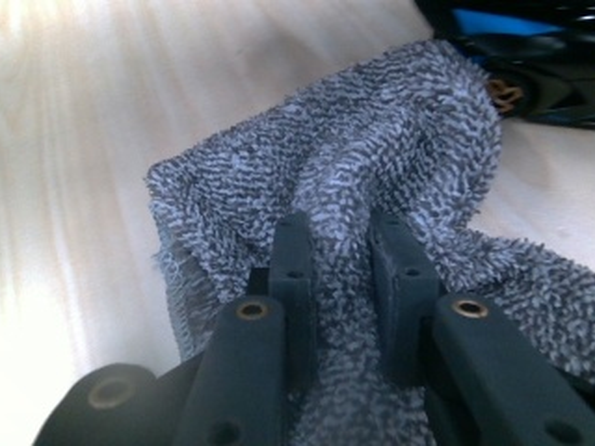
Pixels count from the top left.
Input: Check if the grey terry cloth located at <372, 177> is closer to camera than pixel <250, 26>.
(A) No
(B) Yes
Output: B
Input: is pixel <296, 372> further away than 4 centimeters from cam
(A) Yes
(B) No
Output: A
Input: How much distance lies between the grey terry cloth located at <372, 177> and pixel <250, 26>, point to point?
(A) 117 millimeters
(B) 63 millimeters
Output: A
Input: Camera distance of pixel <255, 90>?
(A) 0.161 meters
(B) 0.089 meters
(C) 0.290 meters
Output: A
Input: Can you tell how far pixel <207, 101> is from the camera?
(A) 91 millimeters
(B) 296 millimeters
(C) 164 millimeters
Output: C
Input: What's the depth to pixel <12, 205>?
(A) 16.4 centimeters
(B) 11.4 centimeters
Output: A
